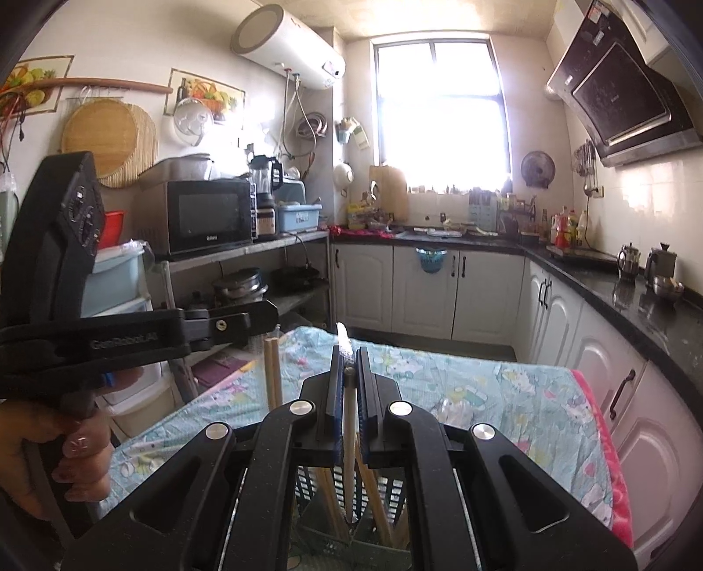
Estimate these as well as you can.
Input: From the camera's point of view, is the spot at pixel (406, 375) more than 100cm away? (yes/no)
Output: no
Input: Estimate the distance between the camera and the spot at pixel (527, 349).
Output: roughly 115cm
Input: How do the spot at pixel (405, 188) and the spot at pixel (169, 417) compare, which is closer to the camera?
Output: the spot at pixel (169, 417)
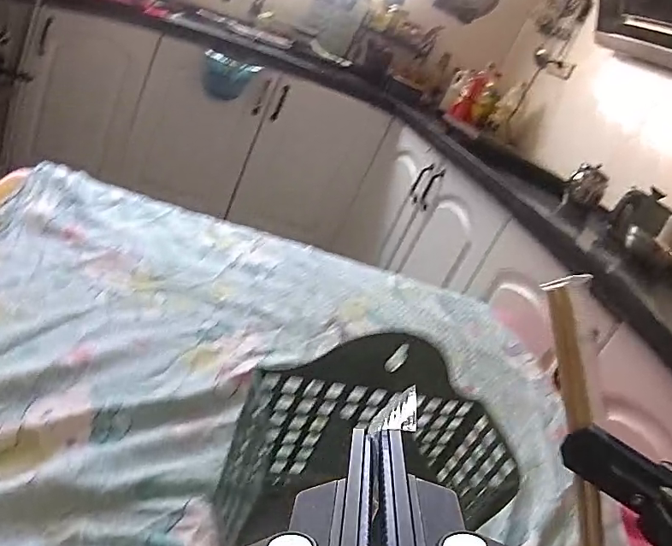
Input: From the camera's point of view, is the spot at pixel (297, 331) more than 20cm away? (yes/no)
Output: yes
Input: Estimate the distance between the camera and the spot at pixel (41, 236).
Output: roughly 52cm
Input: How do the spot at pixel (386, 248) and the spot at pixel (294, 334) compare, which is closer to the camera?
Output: the spot at pixel (294, 334)
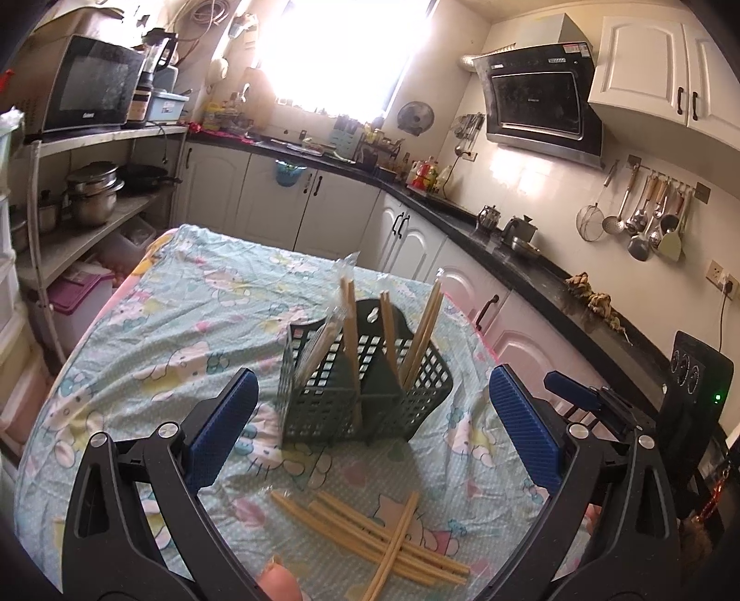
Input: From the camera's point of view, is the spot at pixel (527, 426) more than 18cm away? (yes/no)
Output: no
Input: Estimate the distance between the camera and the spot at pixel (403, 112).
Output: roughly 191cm
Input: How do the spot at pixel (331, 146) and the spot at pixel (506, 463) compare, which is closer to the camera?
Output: the spot at pixel (506, 463)
